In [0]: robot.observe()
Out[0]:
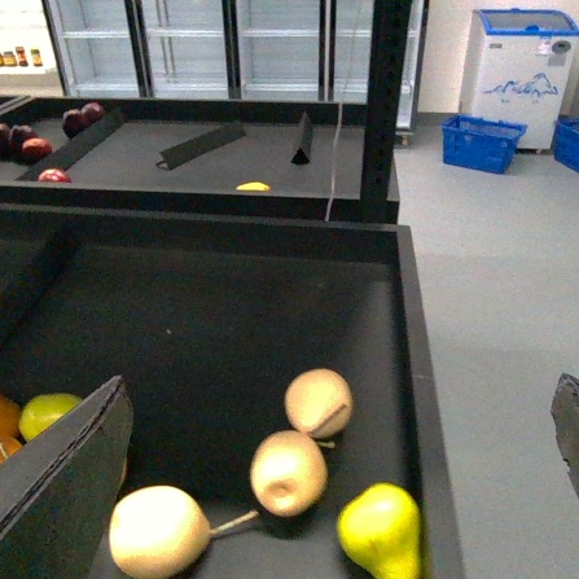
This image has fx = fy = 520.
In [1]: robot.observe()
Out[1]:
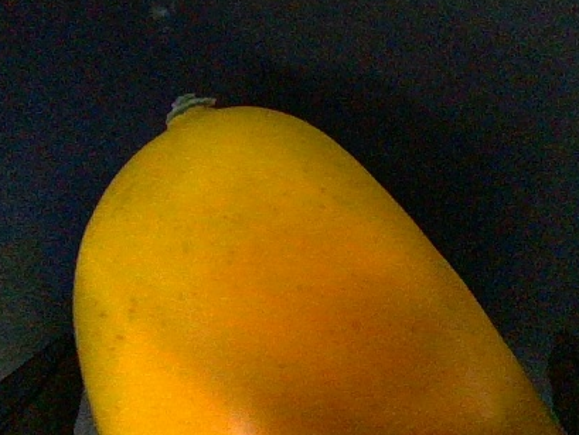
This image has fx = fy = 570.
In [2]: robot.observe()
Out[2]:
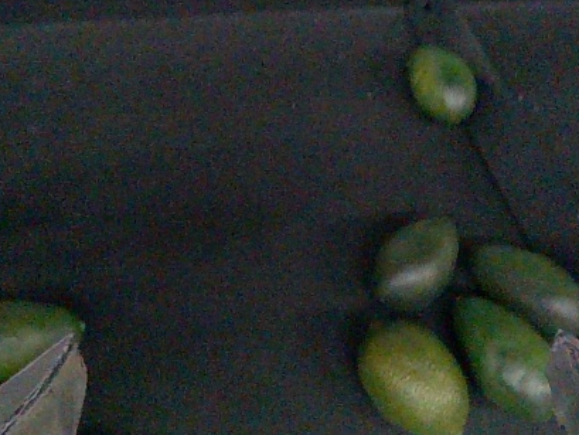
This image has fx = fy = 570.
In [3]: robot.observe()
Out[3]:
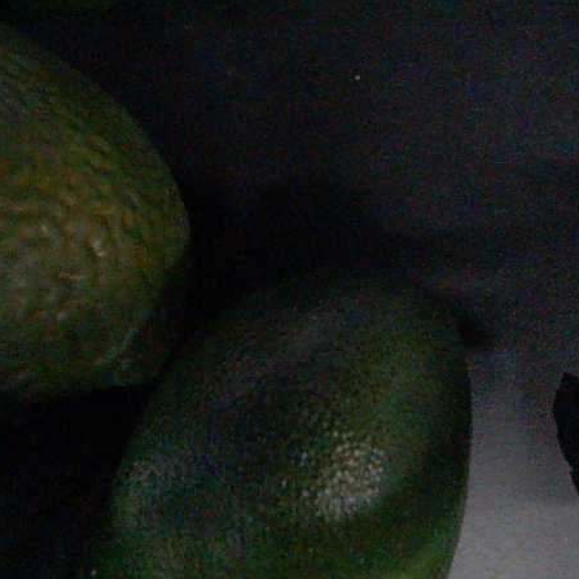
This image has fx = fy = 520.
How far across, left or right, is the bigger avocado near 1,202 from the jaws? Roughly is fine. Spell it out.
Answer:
four centimetres to the left
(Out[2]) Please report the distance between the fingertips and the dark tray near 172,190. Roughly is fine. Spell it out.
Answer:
forty-four centimetres
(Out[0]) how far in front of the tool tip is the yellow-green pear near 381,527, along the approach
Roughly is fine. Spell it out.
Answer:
nineteen centimetres
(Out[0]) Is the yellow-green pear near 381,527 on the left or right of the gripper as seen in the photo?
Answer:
right
